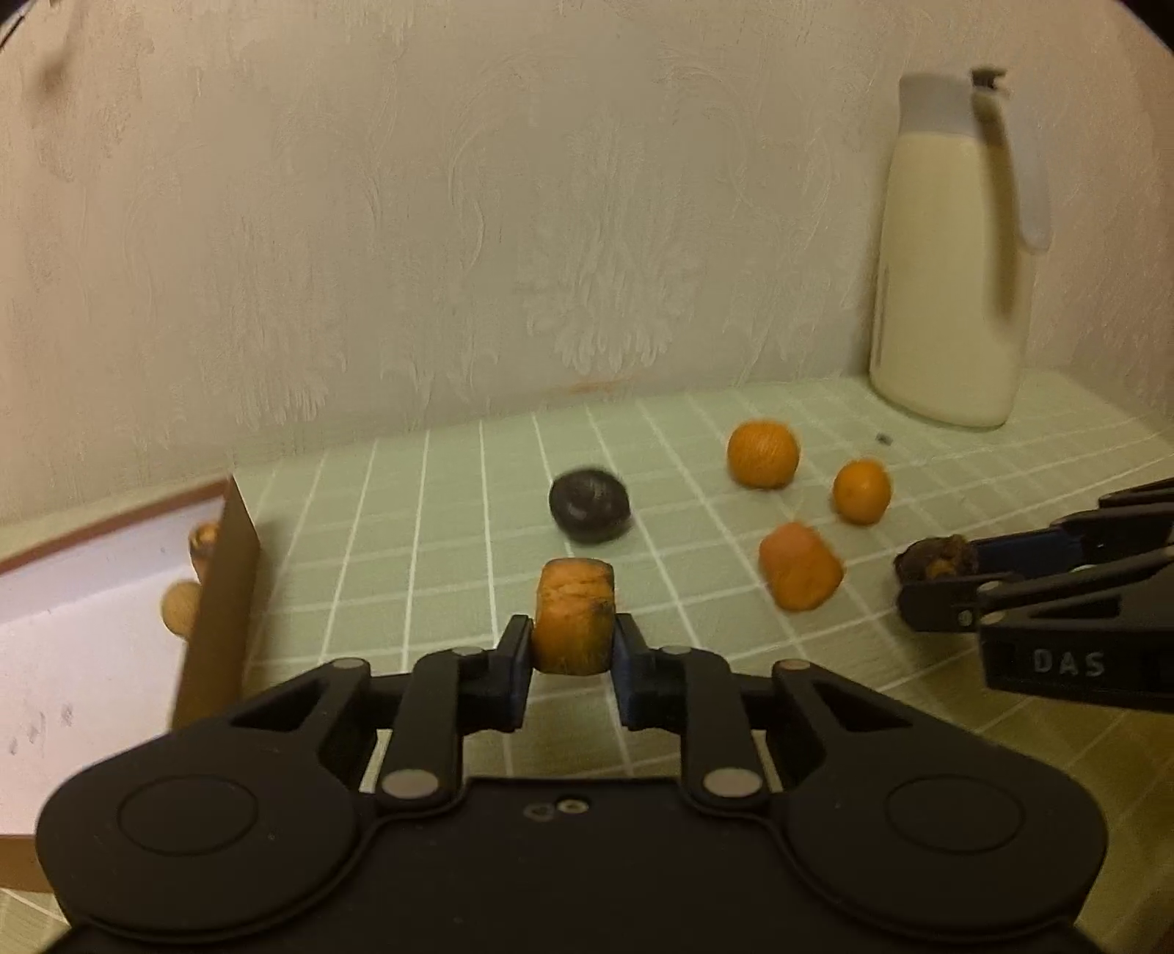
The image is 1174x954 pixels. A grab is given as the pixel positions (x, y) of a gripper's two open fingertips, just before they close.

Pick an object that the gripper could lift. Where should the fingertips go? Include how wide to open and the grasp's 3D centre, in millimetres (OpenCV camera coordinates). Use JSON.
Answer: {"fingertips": [[530, 550], [646, 494]], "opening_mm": 72, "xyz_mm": [7, 11, 267]}

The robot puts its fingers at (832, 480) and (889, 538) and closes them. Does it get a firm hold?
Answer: Yes

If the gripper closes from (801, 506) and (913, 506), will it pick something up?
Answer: Yes

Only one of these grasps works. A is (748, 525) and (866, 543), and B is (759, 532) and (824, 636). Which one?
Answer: B

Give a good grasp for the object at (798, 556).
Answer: [[733, 563], [862, 591]]

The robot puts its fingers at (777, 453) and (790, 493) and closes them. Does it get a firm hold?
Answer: Yes

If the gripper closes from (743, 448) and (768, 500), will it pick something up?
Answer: Yes

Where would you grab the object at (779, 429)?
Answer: [[710, 467], [810, 469]]

